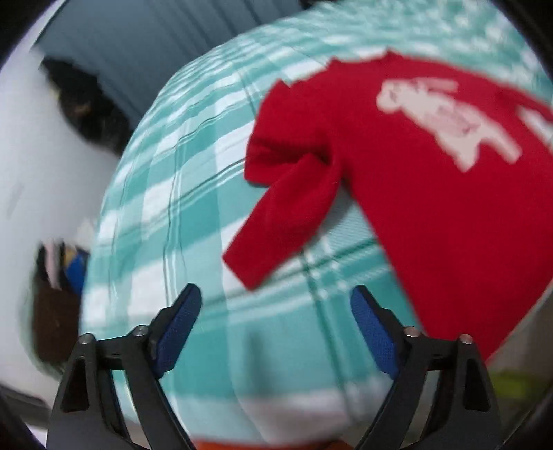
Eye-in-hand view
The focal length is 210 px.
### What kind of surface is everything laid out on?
A pale green checked cloth

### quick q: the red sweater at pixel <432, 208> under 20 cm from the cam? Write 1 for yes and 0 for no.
1

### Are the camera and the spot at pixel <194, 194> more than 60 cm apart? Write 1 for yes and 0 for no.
0

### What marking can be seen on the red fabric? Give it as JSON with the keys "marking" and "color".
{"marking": "blurry printed shapes", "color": "white or pale pink"}

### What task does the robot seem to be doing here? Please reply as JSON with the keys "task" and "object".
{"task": "handling or folding cloth", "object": "red garment"}

